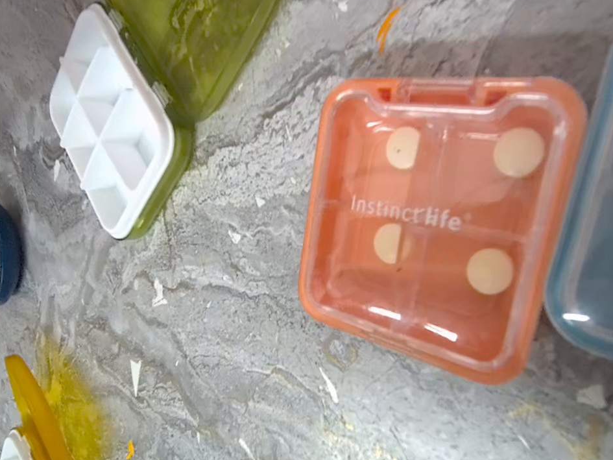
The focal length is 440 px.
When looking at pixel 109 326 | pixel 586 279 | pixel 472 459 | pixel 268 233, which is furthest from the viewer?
pixel 109 326

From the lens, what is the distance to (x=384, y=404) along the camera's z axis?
0.479ft

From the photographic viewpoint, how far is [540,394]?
0.390 ft

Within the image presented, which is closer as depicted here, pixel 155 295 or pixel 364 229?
pixel 364 229

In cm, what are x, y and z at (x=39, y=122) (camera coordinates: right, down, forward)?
(-17.3, -6.4, 28.6)

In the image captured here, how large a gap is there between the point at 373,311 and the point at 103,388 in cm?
19.7

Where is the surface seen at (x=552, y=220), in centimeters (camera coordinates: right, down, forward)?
(5.7, -0.2, 10.3)

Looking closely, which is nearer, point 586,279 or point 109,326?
point 586,279

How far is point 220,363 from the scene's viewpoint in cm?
19.2

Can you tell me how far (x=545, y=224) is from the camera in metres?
0.103

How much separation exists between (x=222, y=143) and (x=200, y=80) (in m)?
0.027

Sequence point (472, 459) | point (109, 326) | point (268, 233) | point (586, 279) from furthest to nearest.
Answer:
point (109, 326)
point (268, 233)
point (472, 459)
point (586, 279)

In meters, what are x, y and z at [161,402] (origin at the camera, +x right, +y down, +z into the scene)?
(-0.075, 0.084, 0.218)

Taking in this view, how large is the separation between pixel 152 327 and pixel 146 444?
0.206ft

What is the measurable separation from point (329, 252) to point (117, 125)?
123 millimetres

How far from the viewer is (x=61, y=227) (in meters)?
0.273

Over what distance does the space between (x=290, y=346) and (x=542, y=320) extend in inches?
3.51

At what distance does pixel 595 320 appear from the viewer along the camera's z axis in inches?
3.86

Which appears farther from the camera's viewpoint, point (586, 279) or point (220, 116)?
point (220, 116)

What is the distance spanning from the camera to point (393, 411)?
0.144 metres

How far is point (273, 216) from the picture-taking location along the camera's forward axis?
0.568ft

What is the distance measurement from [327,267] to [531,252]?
0.059m

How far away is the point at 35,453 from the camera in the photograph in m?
0.284
